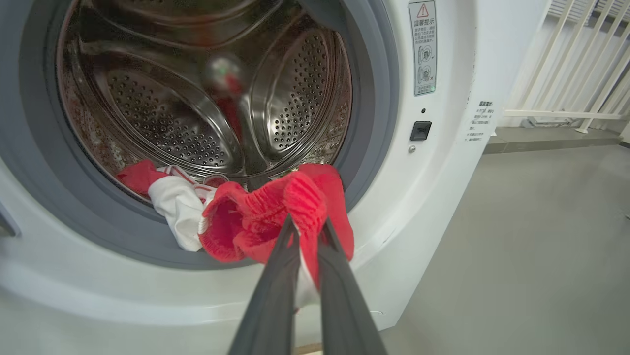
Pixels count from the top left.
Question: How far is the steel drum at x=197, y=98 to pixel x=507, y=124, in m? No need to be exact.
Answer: 1.62 m

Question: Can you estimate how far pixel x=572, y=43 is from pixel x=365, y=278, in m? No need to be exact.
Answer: 1.58 m

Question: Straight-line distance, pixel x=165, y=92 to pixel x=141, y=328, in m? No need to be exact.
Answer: 0.38 m

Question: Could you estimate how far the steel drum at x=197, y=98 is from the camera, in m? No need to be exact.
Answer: 0.46 m

